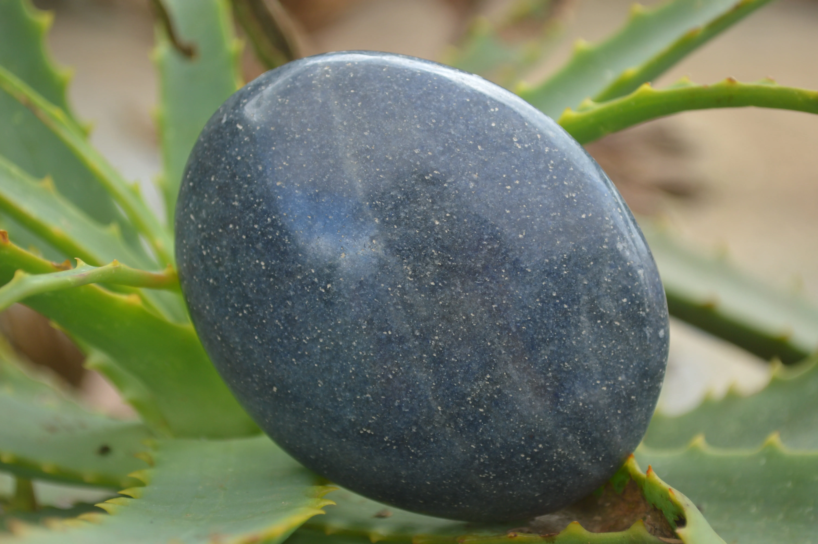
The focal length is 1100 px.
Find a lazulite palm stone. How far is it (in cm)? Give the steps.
Location: (421, 285)
Endpoints: (213, 117), (626, 452)
Apparent span = √((626 - 213)² + (452 - 117)²) = 532 px
True span ≈ 6.8 cm
Depth = focal length × true span / apparent span = 1100 × 6.8 / 532 = 14.1 cm
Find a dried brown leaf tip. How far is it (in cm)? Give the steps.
Location: (607, 514)
Endpoints: (514, 530), (662, 514)
Apparent span = √((662 - 514)² + (530 - 514)²) = 149 px
True span ≈ 2.1 cm
Depth = focal length × true span / apparent span = 1100 × 2.1 / 149 = 15.5 cm
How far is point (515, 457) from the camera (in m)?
0.14
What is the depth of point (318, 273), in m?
0.14
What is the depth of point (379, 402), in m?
0.14
